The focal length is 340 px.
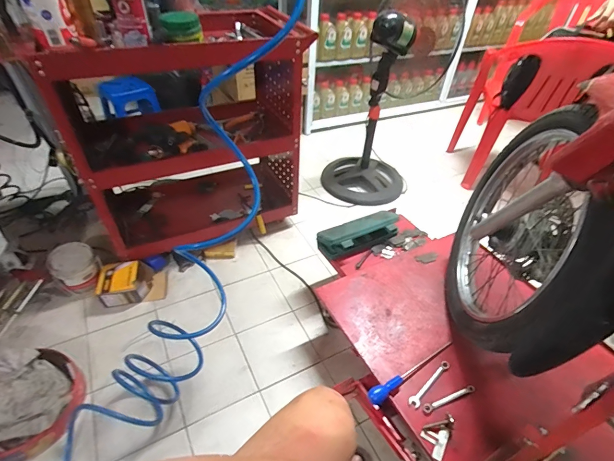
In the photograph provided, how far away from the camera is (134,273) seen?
110.3 cm

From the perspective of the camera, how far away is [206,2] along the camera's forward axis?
2.15m

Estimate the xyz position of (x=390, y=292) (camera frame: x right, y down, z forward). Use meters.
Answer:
(0.243, 0.182, 0.982)

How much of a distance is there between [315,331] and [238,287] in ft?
1.04

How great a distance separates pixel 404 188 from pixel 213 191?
0.88 metres

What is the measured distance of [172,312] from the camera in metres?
1.07

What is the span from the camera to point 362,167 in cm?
161.8

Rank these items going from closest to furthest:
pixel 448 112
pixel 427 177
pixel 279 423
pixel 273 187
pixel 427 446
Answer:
pixel 279 423
pixel 427 446
pixel 273 187
pixel 427 177
pixel 448 112

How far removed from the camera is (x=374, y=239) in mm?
1117

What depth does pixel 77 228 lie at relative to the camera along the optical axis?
1.30 metres

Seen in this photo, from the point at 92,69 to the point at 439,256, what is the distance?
104.8cm

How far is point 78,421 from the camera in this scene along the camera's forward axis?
0.81 meters

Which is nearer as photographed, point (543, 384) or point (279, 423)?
point (279, 423)

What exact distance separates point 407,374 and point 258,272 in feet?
2.11

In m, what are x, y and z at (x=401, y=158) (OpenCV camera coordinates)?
(0.504, -0.379, 1.833)

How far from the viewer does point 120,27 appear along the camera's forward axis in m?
0.82

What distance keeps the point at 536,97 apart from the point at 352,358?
119.7cm

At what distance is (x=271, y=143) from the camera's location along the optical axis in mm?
1186

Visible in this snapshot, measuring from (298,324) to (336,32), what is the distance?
1369 mm

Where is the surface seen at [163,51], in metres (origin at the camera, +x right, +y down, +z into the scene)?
(-0.340, -0.422, 0.840)

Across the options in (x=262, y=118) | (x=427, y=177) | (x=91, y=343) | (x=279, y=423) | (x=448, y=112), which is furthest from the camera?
(x=448, y=112)

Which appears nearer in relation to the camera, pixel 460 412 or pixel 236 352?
pixel 460 412
